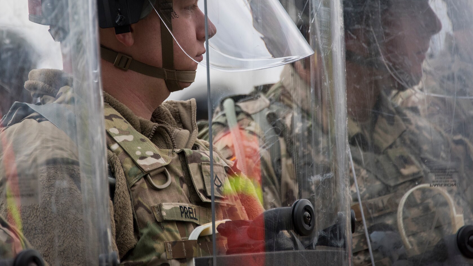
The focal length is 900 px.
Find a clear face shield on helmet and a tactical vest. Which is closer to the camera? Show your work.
Clear face shield on helmet: pixel (233, 10), depth ≈ 137.5 cm
Tactical vest: pixel (169, 194), depth ≈ 154.4 cm
Compare the depths: 137.5 < 154.4
Closer to the camera: clear face shield on helmet
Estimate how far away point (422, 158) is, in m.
1.842
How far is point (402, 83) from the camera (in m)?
1.891
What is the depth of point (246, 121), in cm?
133.2
